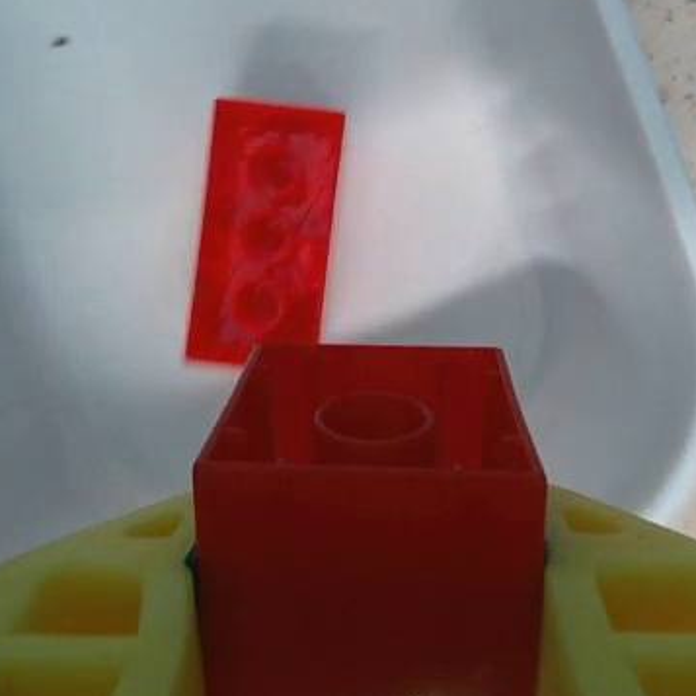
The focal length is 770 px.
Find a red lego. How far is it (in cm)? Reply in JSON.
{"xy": [371, 484], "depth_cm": 6.8}
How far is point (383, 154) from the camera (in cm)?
20.6
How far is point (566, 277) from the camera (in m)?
0.194
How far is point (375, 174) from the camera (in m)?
0.206
